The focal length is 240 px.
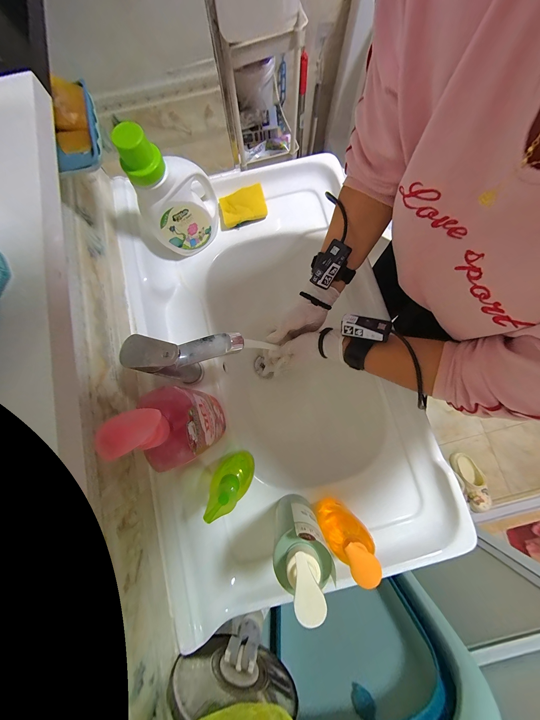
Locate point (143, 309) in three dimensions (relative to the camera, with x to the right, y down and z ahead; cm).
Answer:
(-23.7, -9.5, 44.2)

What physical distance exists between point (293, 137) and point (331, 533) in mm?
1054

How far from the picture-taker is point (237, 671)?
11.95 inches

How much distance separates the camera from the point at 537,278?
0.18 meters

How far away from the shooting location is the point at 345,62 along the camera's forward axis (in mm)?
795

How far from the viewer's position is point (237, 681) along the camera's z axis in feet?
0.96

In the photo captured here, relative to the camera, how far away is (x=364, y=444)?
45.6 centimetres

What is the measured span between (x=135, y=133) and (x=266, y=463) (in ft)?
1.82

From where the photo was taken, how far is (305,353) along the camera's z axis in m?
0.46

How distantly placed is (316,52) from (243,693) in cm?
159.2

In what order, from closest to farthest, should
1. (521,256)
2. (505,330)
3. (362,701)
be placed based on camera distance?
(521,256), (505,330), (362,701)

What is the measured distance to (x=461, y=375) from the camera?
0.28 metres

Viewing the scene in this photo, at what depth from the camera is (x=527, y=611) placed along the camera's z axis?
0.59 metres

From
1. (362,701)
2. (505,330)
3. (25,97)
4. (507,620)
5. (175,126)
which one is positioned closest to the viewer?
(25,97)

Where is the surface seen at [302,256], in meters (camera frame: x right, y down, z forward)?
(0.077, -0.244, 0.559)

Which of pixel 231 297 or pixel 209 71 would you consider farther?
pixel 231 297

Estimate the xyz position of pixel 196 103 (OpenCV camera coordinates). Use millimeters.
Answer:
(-123, -431, 397)

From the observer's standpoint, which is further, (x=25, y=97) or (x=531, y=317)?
(x=531, y=317)

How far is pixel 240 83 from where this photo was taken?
0.73m

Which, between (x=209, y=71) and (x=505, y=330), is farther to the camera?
(x=209, y=71)

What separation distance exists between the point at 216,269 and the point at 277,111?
0.70 meters

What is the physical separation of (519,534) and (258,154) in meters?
1.87

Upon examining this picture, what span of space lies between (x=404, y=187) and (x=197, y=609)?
61.8cm
